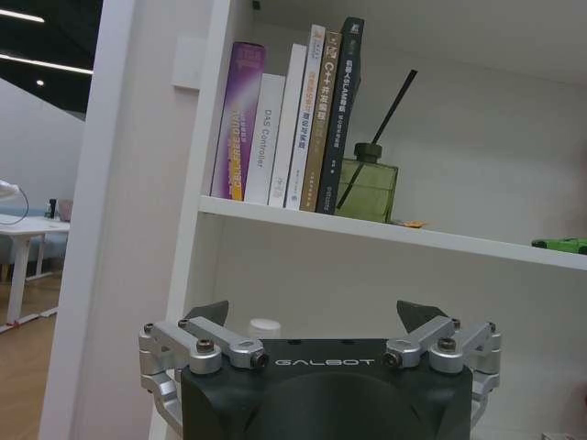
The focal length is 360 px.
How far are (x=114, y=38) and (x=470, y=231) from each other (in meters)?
0.720

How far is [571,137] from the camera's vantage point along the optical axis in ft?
2.220

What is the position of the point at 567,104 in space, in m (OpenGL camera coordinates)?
(0.514, 0.228, -0.674)

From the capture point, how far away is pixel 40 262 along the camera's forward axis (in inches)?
150.46

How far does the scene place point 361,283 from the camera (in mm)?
662

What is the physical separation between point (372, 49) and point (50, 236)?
4.452 metres

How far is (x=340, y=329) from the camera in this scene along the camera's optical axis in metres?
0.661

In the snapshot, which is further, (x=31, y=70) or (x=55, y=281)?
(x=31, y=70)

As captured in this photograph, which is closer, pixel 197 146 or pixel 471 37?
pixel 197 146

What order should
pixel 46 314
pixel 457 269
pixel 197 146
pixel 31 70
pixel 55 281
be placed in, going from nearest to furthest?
pixel 197 146 → pixel 457 269 → pixel 46 314 → pixel 55 281 → pixel 31 70

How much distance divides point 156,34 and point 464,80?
56.1 cm

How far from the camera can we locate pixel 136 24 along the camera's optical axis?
629 millimetres

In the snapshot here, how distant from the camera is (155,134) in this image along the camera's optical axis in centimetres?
63.6

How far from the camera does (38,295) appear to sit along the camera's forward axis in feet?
10.915

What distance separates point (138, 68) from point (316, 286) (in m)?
0.499

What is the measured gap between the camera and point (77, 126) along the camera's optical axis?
4.878 m

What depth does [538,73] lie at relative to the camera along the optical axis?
65.3 cm

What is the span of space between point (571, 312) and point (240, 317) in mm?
630

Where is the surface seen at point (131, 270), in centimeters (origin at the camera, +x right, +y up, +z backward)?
(-28.9, -8.2, -64.1)

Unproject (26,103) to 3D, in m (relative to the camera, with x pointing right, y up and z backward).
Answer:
(-3.005, 1.368, -4.021)

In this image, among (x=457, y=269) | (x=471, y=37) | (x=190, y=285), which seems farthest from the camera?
(x=457, y=269)

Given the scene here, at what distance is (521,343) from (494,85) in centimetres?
48.8

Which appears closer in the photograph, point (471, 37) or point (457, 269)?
point (471, 37)
